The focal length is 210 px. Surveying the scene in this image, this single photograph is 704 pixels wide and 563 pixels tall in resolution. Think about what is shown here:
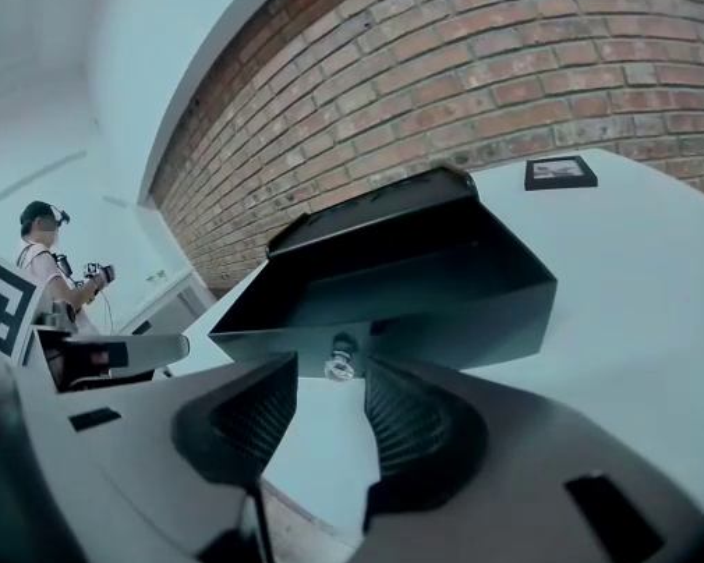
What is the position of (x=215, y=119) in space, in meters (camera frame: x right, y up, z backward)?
(-0.544, 0.639, -0.586)

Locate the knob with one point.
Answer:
[338,357]

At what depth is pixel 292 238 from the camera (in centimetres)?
26.2

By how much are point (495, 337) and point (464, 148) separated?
490 mm

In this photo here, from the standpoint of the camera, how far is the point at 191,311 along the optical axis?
1561 millimetres

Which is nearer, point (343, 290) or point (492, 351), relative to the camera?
point (492, 351)

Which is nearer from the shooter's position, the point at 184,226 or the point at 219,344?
the point at 219,344

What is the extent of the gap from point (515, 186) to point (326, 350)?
388 mm

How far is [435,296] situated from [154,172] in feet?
5.44

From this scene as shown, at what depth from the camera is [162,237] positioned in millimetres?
1357

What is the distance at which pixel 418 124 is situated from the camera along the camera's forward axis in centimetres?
41.0

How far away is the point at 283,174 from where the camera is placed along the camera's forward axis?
2.118ft

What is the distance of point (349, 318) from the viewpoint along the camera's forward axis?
6.83 inches

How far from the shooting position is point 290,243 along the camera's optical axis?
0.820 ft

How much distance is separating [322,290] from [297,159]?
541 mm

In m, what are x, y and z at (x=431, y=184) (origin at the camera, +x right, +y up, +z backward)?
(0.095, 0.111, -0.223)

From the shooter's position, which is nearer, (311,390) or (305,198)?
(311,390)

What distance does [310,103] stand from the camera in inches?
18.04
